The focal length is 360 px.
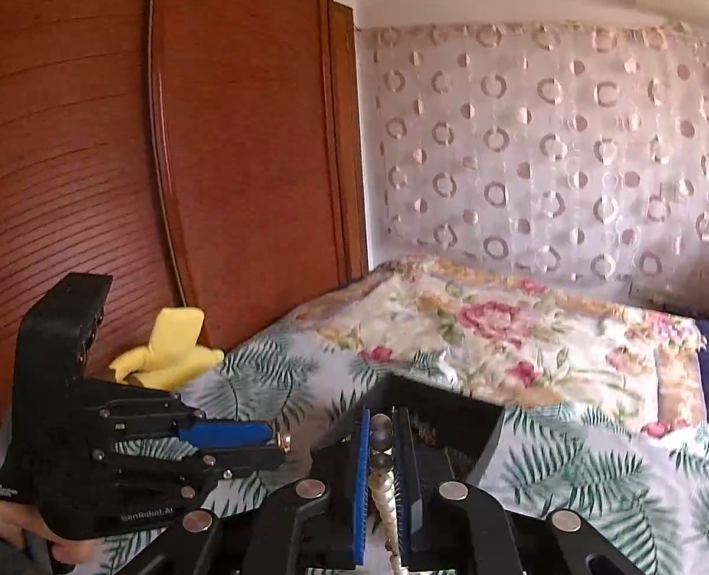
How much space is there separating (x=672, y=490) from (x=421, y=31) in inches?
93.82

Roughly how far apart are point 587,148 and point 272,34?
158.0 cm

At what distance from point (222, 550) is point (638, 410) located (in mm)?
931

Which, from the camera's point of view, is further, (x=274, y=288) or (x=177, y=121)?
(x=274, y=288)

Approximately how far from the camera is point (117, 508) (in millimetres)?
112

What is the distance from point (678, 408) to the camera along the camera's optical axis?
59.1 cm

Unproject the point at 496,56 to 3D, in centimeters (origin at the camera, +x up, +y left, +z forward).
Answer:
(132.3, -74.7, 162.1)

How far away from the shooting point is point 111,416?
167mm

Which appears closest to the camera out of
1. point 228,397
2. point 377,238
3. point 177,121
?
point 228,397

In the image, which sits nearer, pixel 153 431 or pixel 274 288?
pixel 153 431

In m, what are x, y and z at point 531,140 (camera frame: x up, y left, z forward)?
(0.829, -0.937, 1.699)

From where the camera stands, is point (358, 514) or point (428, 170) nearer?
point (358, 514)

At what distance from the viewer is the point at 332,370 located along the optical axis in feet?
1.562

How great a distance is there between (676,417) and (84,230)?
4.935ft

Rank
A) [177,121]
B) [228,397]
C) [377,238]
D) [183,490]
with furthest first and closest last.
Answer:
[377,238]
[177,121]
[228,397]
[183,490]

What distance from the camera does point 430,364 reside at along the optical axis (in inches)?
32.89

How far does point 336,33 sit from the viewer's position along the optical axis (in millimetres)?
1207

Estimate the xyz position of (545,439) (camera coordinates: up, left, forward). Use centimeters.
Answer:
(-15.2, -19.6, 31.2)

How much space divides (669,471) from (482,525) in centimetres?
35.7

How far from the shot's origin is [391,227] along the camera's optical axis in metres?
2.422

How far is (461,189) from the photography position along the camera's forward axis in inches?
80.68

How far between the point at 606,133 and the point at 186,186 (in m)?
1.894

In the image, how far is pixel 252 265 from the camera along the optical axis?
1.150 m
